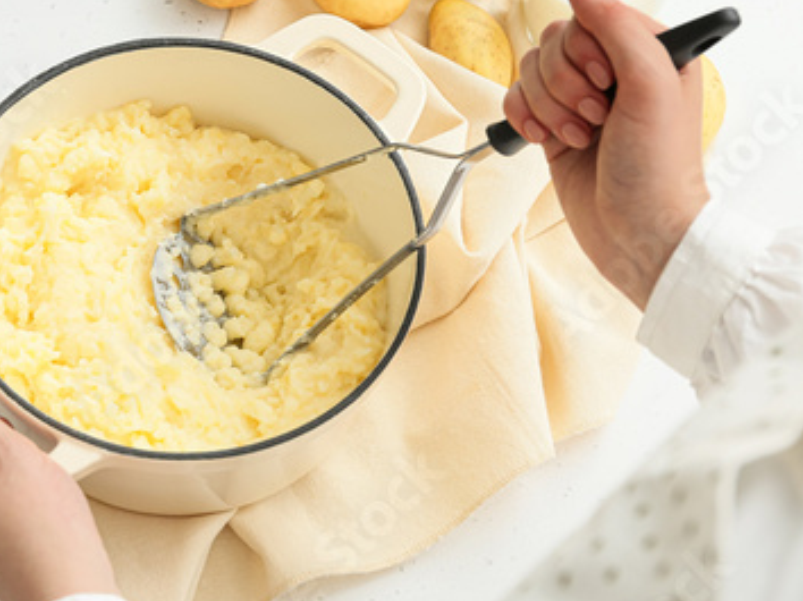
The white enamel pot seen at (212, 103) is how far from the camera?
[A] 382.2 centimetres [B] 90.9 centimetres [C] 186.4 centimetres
B
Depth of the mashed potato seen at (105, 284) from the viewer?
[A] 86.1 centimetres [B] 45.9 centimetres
A
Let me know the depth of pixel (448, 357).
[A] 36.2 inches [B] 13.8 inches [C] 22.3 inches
A
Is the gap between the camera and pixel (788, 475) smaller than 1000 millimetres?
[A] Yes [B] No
A
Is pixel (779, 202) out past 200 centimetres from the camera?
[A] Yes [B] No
B
